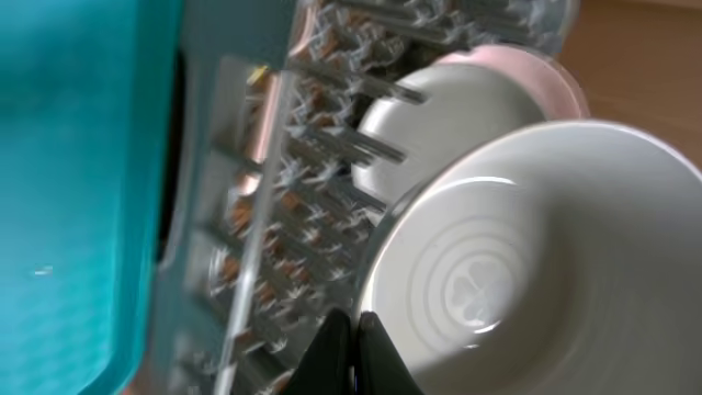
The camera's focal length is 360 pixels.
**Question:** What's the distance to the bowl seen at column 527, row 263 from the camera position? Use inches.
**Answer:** around 5.4 inches

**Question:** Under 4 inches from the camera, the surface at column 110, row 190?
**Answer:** no

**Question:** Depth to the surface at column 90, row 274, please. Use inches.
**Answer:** around 9.2 inches

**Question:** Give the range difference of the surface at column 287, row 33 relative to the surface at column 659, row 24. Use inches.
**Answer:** around -19.2 inches

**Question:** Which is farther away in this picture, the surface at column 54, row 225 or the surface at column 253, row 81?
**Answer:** the surface at column 54, row 225

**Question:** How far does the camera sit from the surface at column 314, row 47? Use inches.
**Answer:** around 11.1 inches

